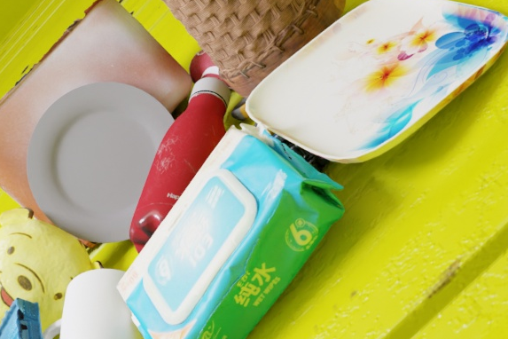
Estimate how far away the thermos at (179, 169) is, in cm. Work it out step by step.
Edge pixels: (224, 81), (130, 241)
Real size across the line of sight ≈ 19.0 cm
Size in the image = sqrt((224 - 130)^2 + (241 - 81)^2) = 186 px
Focal length ≈ 810 px
Depth = focal length * real size / size in the image = 810 * 19.0 / 186 = 82.7 cm
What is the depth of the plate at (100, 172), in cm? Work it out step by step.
Edge pixels: (128, 84), (71, 234)
Real size across the line of sight ≈ 17.9 cm
Size in the image = sqrt((128 - 71)^2 + (234 - 84)^2) = 160 px
Depth = focal length * real size / size in the image = 810 * 17.9 / 160 = 90.6 cm
